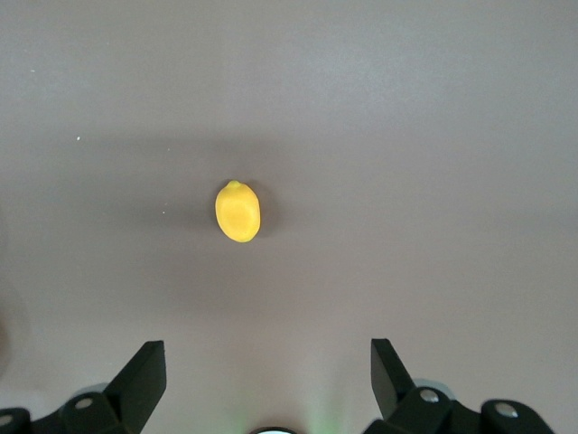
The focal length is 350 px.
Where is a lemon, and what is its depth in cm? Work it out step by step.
Location: (237, 210)
Endpoints: (237, 181), (237, 240)
Span in the image = 240 - 181 = 59 px
Actual span ≈ 8.5 cm
Distance from the camera = focal length * actual span / span in the image = 350 * 8.5 / 59 = 50.4 cm
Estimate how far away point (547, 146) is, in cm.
50.0
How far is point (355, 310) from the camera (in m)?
0.589
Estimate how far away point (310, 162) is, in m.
0.512
